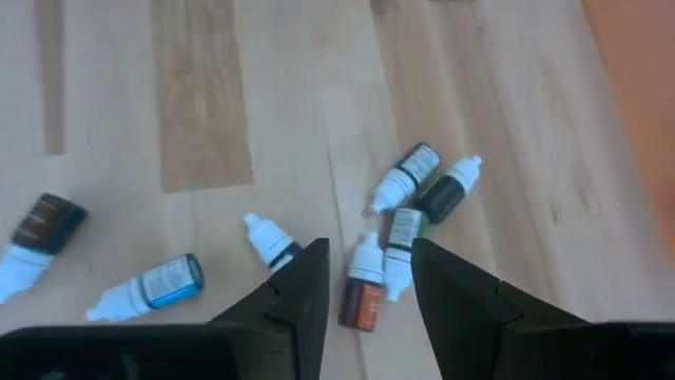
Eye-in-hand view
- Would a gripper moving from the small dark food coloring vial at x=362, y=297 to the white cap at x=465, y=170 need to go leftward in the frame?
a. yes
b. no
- b. no
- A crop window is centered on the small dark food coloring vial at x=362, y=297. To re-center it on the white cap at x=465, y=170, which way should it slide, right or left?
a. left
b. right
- b. right
